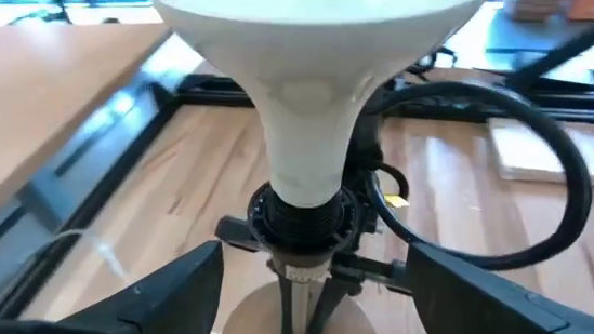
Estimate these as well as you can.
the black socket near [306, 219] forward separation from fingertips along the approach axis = 6.9 cm
